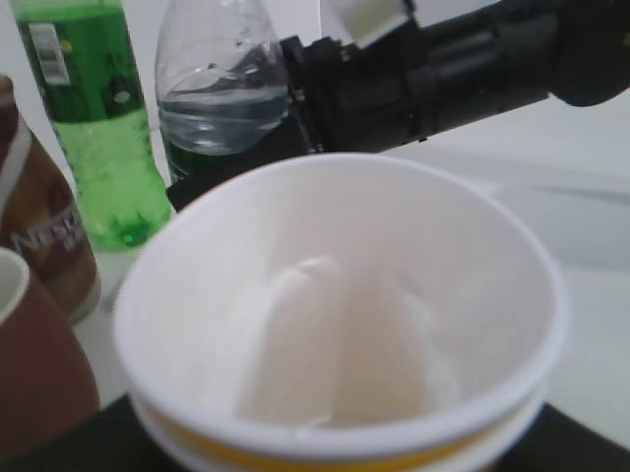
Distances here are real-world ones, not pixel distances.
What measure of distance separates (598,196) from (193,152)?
0.31 metres

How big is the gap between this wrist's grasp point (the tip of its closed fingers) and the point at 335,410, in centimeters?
1.6

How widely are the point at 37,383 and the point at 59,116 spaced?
189 mm

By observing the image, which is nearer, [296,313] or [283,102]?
[296,313]

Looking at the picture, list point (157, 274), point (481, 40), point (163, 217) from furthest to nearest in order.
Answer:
point (163, 217), point (481, 40), point (157, 274)

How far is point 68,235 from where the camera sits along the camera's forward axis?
263mm

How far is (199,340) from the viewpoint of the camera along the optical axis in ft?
0.31

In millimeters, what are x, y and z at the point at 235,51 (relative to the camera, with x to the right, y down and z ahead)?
(-40, -86, 248)

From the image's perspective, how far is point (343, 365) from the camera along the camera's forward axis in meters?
0.12

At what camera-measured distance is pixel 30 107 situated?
445 mm

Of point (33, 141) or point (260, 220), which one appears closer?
point (260, 220)

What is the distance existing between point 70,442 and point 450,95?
8.48 inches

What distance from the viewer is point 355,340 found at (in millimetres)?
120

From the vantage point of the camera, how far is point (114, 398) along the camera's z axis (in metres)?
0.23

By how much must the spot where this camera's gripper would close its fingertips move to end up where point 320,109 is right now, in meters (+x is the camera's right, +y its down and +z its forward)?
(0.000, -0.086, 0.119)

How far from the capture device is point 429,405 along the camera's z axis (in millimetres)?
104

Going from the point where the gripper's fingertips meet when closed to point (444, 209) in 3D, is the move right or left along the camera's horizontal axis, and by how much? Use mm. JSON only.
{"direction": "right", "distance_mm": 24}

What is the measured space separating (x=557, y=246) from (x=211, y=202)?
29.7 cm

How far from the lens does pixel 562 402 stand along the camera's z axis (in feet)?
0.73

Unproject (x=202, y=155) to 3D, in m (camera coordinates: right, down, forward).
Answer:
(-0.061, -0.034, 0.260)

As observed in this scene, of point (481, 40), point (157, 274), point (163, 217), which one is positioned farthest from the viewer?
point (163, 217)

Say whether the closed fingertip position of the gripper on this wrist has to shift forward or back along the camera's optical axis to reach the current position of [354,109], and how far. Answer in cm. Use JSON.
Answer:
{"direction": "forward", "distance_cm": 11.5}

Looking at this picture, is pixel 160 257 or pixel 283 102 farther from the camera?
pixel 283 102

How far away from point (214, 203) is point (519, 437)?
0.07 meters

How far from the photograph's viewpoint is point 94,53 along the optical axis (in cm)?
28.5

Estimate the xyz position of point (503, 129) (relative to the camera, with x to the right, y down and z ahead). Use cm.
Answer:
(20.0, -9.6, 51.9)
